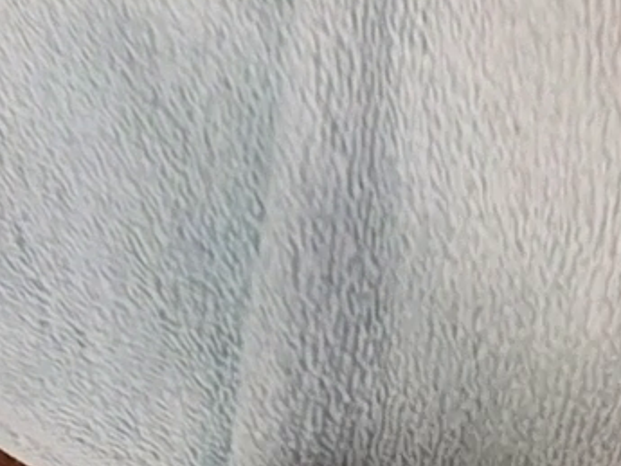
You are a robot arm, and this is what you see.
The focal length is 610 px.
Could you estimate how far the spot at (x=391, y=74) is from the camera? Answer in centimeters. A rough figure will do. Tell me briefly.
9 cm from the camera.
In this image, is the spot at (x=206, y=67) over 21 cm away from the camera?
No.
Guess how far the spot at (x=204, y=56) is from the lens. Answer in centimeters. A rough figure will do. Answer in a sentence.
That's 10 cm.
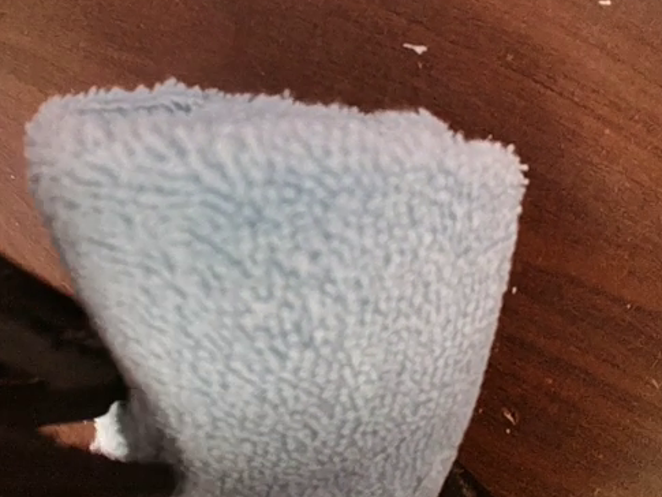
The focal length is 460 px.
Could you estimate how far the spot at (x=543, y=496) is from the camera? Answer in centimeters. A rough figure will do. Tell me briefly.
10 cm from the camera.
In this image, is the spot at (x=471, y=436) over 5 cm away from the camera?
Yes.
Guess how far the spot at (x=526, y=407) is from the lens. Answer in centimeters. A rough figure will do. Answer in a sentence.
That's 10 cm.
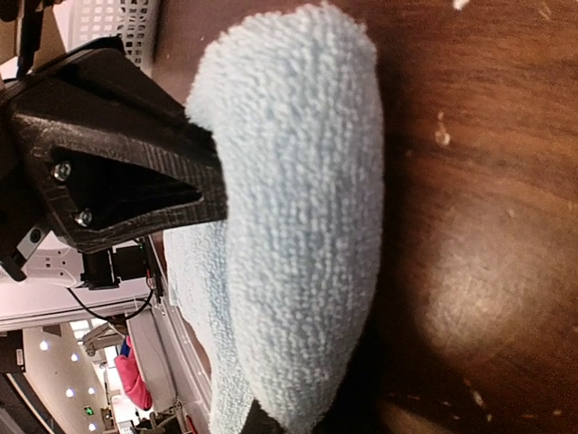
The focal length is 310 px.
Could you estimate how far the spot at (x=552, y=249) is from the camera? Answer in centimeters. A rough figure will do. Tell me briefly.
4 cm from the camera.
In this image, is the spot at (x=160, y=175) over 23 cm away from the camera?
No.
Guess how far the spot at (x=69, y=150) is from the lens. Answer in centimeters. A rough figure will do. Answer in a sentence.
That's 8 cm.
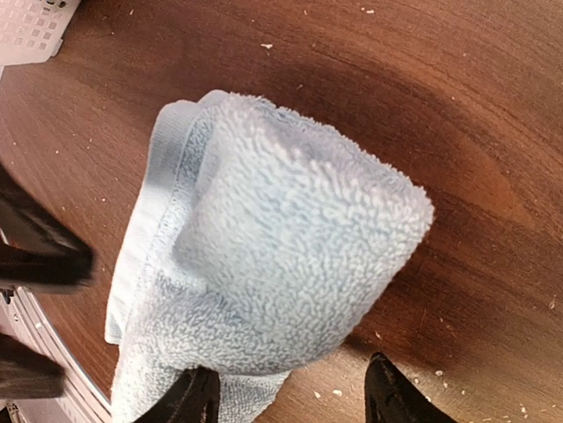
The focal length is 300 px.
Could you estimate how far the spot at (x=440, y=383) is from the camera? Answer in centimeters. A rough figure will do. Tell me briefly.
10 cm from the camera.
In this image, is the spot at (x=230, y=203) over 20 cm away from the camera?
No.
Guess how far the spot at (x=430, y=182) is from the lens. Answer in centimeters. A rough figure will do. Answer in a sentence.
That's 10 cm.
